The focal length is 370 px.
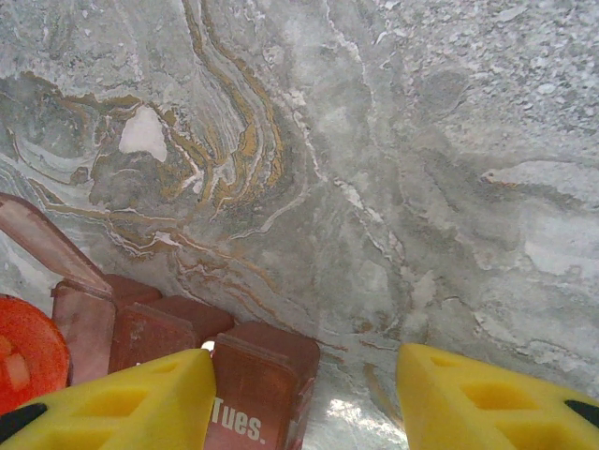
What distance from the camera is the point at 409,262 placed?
9.9 centimetres

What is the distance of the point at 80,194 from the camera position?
0.456ft

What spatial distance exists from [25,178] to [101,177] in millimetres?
42

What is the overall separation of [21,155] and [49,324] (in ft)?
0.29

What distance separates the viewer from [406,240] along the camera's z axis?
99mm

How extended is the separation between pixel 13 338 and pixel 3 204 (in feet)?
0.12

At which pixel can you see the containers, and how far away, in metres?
(154, 337), 0.103 metres

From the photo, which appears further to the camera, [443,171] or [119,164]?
[119,164]

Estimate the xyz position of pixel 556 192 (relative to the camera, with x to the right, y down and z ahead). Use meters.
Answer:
(0.061, -0.008, 0.087)

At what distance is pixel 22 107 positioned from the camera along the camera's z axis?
14.8cm

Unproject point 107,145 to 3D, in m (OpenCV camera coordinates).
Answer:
(-0.071, -0.029, 0.133)

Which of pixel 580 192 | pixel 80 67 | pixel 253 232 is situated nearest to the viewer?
pixel 580 192

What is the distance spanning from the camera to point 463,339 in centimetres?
9.4

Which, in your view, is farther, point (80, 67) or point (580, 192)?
point (80, 67)

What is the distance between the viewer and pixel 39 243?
0.328 ft

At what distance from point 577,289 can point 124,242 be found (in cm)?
13.8

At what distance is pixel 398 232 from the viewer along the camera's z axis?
0.326 feet

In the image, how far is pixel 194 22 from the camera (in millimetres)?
119
